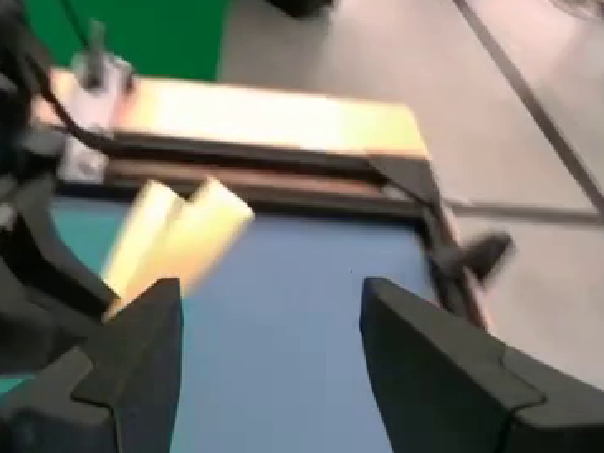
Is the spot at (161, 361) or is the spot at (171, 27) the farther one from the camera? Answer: The spot at (171, 27).
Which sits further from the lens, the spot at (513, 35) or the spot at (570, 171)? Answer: The spot at (513, 35).
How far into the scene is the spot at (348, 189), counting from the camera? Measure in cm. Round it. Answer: 50 centimetres.
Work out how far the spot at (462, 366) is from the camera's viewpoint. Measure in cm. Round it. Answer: 7 centimetres.
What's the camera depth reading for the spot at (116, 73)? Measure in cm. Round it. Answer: 53 centimetres.
